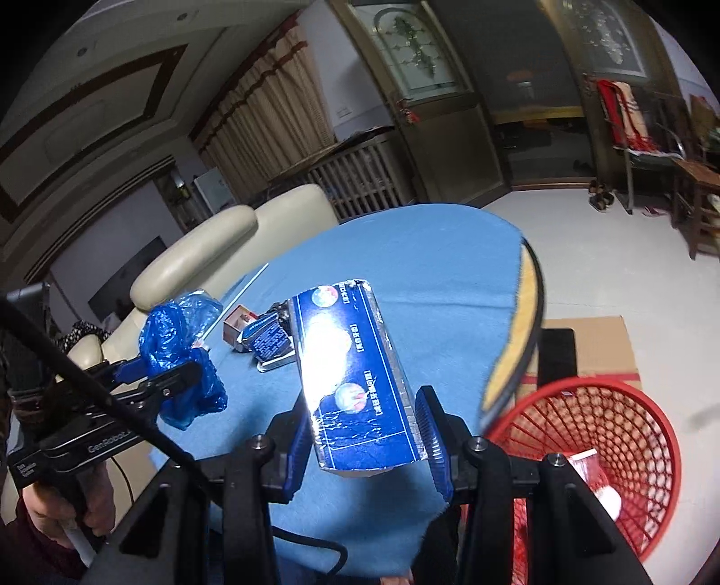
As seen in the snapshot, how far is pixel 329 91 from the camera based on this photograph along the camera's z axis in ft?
7.06

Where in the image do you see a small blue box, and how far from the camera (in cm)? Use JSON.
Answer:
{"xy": [265, 337], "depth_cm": 38.1}

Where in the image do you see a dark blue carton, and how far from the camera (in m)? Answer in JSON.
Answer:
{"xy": [355, 387], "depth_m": 0.102}

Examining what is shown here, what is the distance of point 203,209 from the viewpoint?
3.70 meters

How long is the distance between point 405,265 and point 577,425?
0.37 meters

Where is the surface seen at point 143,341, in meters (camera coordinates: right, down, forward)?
(-0.176, 0.020, 0.168)

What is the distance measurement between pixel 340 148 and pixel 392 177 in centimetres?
50.3

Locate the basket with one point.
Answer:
(602, 449)

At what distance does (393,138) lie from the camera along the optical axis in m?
1.85

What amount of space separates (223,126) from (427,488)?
14.650 ft

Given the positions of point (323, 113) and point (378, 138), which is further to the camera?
point (323, 113)

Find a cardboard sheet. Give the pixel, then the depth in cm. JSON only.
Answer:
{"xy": [594, 342], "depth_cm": 35.8}

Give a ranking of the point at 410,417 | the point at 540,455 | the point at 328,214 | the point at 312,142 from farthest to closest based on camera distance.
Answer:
the point at 312,142, the point at 328,214, the point at 540,455, the point at 410,417

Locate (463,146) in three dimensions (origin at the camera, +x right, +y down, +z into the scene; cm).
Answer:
(75.8, -131.0, 174.6)

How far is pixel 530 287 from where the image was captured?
29.7 cm

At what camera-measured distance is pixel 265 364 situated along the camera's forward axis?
38.6cm

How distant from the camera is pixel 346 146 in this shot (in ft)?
6.36

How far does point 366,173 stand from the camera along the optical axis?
2.05 m

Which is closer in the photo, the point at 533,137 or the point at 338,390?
the point at 338,390

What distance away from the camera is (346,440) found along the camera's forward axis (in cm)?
9.1

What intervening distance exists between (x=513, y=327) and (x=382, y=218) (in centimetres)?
56.1
